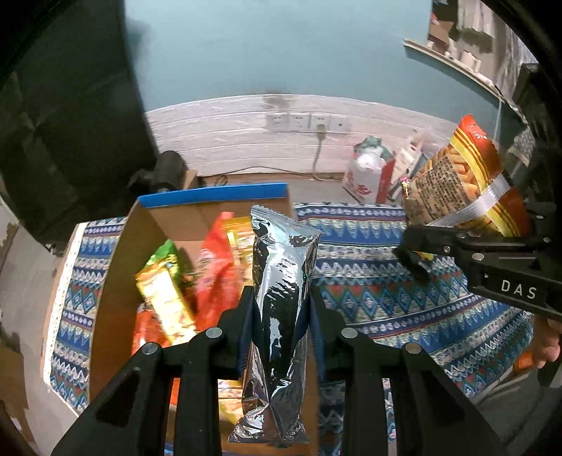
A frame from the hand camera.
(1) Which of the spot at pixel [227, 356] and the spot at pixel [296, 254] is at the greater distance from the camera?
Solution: spot at pixel [296, 254]
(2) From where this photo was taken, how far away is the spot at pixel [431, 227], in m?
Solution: 0.120
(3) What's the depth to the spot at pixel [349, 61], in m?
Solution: 0.548
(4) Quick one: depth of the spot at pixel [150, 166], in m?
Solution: 0.756
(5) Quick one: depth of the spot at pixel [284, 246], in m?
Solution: 0.118
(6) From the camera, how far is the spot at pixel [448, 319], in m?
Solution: 0.267
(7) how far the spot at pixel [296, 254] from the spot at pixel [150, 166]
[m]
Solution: 0.897
